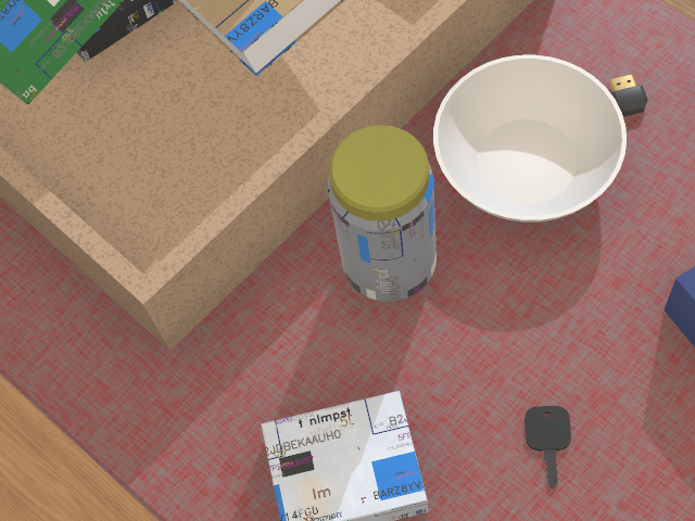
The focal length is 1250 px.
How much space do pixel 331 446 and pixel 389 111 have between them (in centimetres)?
23.2

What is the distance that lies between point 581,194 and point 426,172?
0.507ft

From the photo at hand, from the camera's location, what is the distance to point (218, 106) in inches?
34.73

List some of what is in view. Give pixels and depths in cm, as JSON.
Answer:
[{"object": "plug", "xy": [628, 94], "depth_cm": 85.2}, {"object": "box", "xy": [345, 462], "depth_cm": 73.8}, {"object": "bowl", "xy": [529, 138], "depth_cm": 85.0}, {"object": "key", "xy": [548, 435], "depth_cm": 76.0}]

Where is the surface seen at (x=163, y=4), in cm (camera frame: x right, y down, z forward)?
(-13.4, -18.6, 91.6)

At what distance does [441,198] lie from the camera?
840 millimetres

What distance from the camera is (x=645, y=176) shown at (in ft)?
2.740

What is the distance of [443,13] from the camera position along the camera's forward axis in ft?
2.670

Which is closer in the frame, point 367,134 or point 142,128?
point 367,134

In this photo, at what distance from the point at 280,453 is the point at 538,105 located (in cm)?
29.9

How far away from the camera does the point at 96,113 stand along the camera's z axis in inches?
34.95

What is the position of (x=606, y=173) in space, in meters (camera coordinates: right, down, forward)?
(0.168, -0.057, 0.809)

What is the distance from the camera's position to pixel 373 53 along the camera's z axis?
0.891m

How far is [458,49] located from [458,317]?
19.0 centimetres

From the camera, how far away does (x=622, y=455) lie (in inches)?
29.70

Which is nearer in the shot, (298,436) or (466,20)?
(298,436)

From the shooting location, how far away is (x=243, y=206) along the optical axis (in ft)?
2.505
